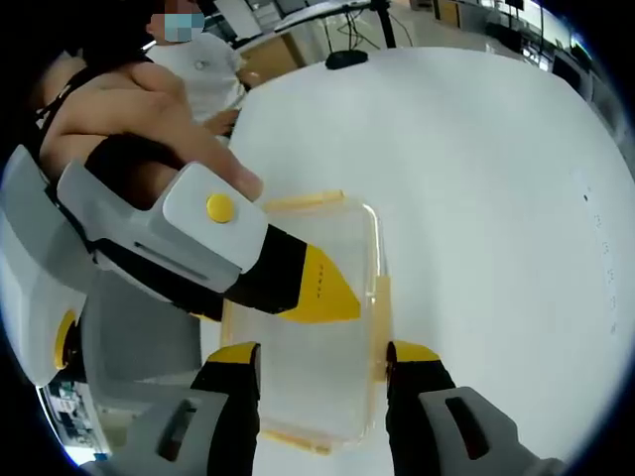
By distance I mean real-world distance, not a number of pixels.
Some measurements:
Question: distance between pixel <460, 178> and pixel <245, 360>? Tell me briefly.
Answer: Around 0.253 m.

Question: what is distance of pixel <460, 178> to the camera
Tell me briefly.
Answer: 0.189 m or so.

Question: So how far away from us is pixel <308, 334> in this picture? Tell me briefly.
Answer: 0.190 m or so.

